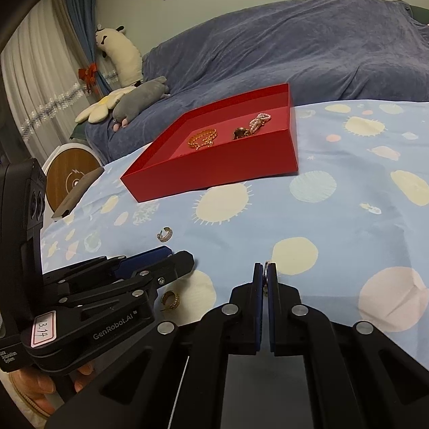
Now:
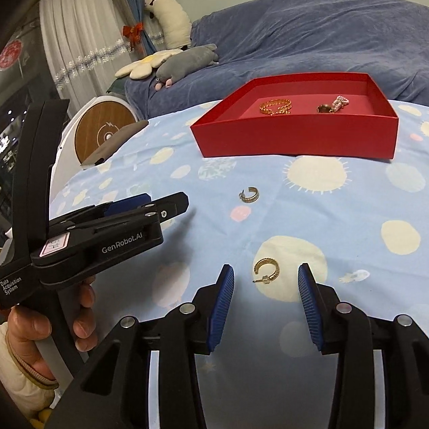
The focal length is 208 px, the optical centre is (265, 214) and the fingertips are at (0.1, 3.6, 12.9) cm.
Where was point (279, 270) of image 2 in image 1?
[178, 300]
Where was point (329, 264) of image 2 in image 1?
[217, 292]
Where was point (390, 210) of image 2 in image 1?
[287, 228]
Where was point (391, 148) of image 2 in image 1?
[293, 160]
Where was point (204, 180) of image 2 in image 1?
[135, 225]
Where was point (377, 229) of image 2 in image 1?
[268, 251]
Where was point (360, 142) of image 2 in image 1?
[264, 161]
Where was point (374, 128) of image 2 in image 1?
[274, 144]
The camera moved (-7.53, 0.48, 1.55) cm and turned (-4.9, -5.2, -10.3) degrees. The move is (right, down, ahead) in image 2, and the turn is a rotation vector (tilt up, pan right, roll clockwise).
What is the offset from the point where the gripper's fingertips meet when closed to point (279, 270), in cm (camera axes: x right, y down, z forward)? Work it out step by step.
Same point in image 1: (178, 300)
Lens distortion: too large to triangulate
Estimated depth ≈ 14.1 cm
Right of the camera = (x − centre x) × depth / focal length = (279 − 265) × 14.1 / 208 = 0.9 cm
Down from the camera = (y − centre y) × depth / focal length = (270 − 214) × 14.1 / 208 = 3.8 cm
Offset = (right, down, depth) − fingertips = (0.9, 3.8, 14.1) − (0.1, 3.6, 12.9) = (0.8, 0.2, 1.2) cm
Is that point where the fingertips would close? maybe
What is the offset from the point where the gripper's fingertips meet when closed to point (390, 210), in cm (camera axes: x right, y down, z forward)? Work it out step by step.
Same point in image 1: (287, 228)
Lens distortion: too large to triangulate
Estimated depth ≈ 15.4 cm
Right of the camera ≈ 10.7 cm
Down from the camera ≈ -0.3 cm
Offset = (right, down, depth) − fingertips = (10.7, -0.3, 15.4) − (0.1, 3.6, 12.9) = (10.6, -3.9, 2.5) cm
Is that point where the fingertips would close? no
